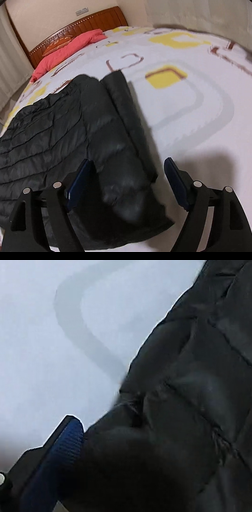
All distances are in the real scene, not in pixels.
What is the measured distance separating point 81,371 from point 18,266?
7.6 centimetres

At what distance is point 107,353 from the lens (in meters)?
0.16

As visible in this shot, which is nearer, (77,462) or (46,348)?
(77,462)

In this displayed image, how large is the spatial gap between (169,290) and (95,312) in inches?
2.49

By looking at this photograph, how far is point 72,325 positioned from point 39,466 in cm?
9.3

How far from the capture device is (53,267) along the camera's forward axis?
6.61 inches

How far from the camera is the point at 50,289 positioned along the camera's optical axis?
0.16 m

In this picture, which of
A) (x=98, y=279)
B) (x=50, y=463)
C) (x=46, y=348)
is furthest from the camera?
(x=98, y=279)

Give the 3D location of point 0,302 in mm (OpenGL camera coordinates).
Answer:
(-72, 43, -147)

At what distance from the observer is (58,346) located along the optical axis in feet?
0.50

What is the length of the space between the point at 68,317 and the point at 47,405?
0.171 feet

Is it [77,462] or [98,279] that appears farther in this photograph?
[98,279]

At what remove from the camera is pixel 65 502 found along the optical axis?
0.368 feet

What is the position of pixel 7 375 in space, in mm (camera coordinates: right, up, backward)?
(-60, 4, -137)

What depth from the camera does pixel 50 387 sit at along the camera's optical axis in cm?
14.3

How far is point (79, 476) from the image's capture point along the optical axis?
0.11 metres

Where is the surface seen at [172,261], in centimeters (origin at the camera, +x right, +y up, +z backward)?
(3.5, 9.8, -21.3)

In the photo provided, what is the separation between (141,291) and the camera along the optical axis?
188 millimetres

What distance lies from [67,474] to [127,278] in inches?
5.29

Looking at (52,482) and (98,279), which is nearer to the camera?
(52,482)

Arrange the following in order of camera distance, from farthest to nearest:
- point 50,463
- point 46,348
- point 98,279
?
point 98,279
point 46,348
point 50,463

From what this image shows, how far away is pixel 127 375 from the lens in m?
0.15

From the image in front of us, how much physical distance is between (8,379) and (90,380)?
43mm
